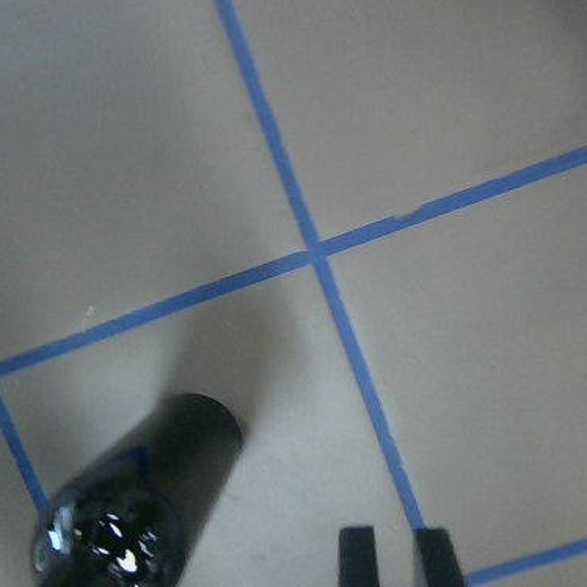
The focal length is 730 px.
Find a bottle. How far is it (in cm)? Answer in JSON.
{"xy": [120, 529], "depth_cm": 31.6}
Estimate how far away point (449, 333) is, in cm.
45.8
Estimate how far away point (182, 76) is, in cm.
44.3
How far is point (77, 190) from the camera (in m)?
0.460
